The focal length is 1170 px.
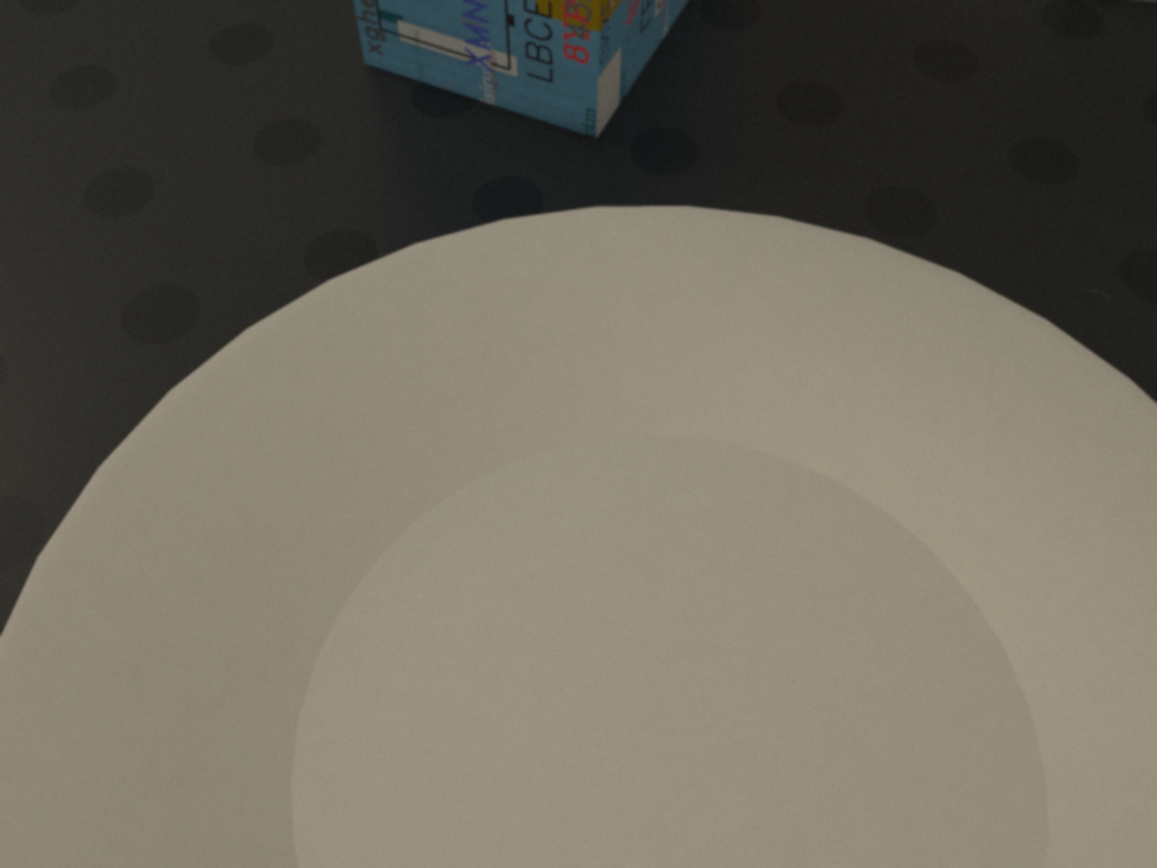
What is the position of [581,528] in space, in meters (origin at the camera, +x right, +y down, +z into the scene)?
(0.001, 0.018, 0.221)

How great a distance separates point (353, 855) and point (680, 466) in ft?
0.305

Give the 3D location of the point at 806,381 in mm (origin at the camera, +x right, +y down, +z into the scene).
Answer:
(46, -10, 233)

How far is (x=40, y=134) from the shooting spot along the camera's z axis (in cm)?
28.6

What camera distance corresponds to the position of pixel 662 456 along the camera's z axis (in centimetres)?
23.0

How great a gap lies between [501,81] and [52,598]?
0.160 m

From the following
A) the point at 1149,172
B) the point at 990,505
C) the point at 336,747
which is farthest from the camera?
the point at 1149,172

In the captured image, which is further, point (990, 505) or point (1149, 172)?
point (1149, 172)

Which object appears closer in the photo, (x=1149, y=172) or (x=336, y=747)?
(x=336, y=747)

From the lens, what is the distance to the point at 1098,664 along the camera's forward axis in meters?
0.201

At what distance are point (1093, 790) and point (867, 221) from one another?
13.6 cm

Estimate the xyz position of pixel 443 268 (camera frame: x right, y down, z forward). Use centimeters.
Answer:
(-2.8, -3.4, 23.7)

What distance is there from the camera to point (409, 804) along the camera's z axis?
0.191 meters

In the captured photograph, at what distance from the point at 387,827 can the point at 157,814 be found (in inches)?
1.41

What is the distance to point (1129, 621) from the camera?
0.665 feet

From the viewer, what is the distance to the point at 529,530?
0.220 metres

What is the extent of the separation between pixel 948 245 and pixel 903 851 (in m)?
0.140

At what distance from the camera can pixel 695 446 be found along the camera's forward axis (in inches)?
9.11

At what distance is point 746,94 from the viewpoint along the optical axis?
29.6cm

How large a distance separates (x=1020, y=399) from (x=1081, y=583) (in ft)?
0.121

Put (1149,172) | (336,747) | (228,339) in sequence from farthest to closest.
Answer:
(1149,172), (228,339), (336,747)

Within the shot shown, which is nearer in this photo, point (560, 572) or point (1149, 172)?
point (560, 572)

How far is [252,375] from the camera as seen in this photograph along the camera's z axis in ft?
0.729
